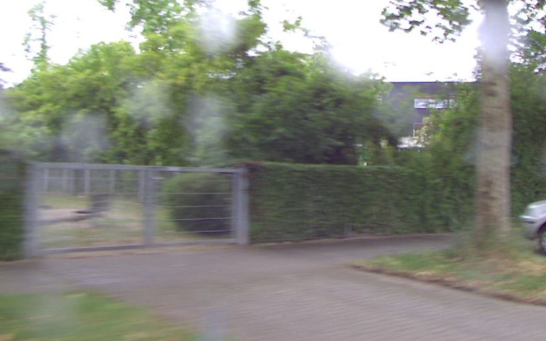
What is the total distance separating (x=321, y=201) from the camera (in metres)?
12.4

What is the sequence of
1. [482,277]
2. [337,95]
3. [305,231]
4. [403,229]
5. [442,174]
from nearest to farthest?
[482,277] < [305,231] < [403,229] < [442,174] < [337,95]

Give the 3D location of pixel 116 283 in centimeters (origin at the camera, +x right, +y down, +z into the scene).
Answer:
(-174, 122, 748)

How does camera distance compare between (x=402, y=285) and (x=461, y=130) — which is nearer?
(x=402, y=285)

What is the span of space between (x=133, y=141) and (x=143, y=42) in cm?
362

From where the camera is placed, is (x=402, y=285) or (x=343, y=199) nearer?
(x=402, y=285)

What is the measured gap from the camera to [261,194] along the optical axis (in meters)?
11.5

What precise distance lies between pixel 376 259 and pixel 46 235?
17.6 ft

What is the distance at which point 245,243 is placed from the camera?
1133 cm

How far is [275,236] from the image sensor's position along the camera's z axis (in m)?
11.8

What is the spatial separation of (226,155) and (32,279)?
20.9 ft

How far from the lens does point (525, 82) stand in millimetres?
16847

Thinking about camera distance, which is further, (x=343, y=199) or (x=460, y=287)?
(x=343, y=199)

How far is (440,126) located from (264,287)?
9.74 metres

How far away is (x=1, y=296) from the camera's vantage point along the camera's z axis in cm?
635

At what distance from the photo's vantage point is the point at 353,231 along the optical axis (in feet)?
42.8

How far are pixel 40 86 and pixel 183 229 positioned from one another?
50.3 feet

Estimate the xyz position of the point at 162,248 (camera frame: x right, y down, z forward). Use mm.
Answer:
(-1738, 1183, 10503)

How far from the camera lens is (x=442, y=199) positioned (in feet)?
48.9

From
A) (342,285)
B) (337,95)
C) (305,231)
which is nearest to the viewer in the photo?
(342,285)

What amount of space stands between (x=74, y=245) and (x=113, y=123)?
15.6m

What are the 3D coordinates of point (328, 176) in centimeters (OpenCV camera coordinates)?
(104, 11, 1252)

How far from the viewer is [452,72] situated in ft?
55.7
